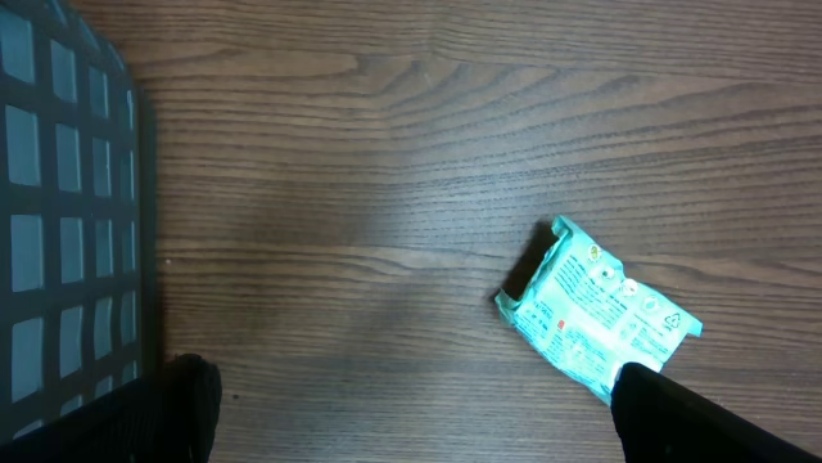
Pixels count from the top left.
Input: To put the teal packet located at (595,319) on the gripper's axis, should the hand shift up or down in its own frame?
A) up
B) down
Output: B
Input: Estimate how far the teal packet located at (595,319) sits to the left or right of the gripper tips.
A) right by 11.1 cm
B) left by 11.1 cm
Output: A
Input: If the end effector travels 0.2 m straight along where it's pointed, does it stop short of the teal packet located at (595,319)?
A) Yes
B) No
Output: B
